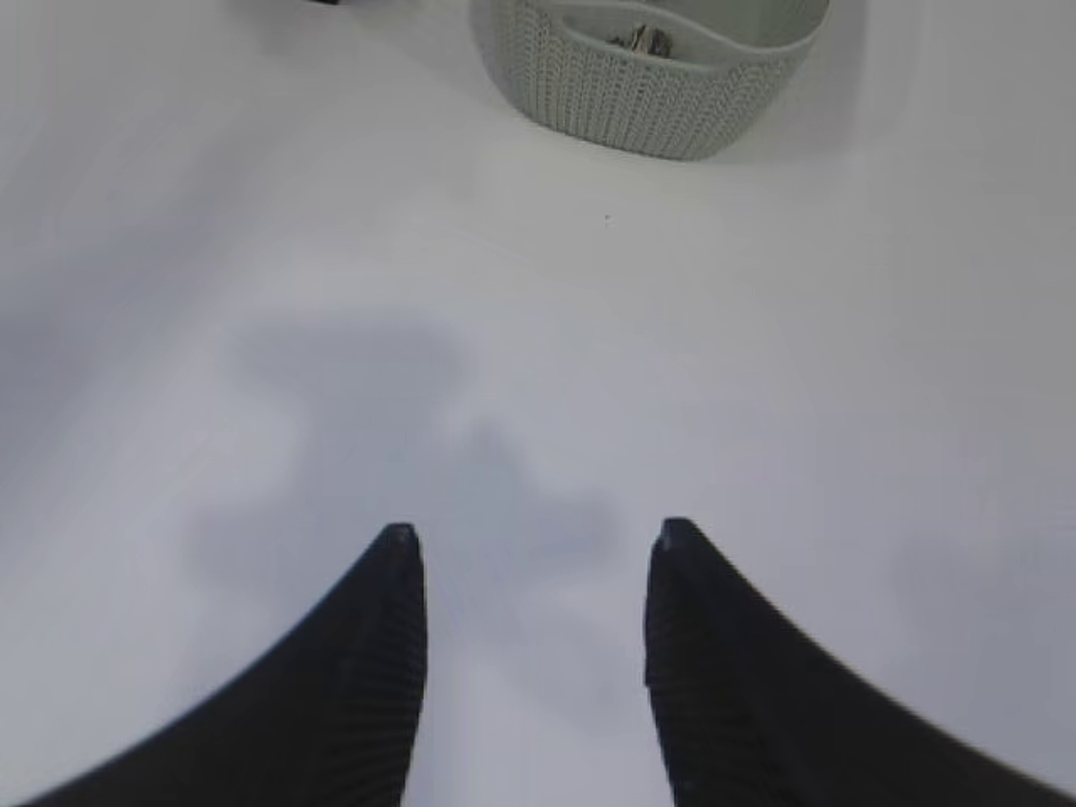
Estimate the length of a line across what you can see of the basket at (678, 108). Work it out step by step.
Actual size ~ 13.7 cm
Edges: (501, 79), (785, 79)
Size in the image = 785 - 501 = 284 px
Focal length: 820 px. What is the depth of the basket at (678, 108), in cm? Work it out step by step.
Distance = focal length * actual size / size in the image = 820 * 13.7 / 284 = 39.6 cm
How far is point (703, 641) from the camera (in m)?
0.089
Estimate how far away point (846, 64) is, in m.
0.458
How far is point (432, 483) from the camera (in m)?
0.347
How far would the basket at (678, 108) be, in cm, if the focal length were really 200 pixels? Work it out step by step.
Distance = focal length * actual size / size in the image = 200 * 13.7 / 284 = 9.6 cm
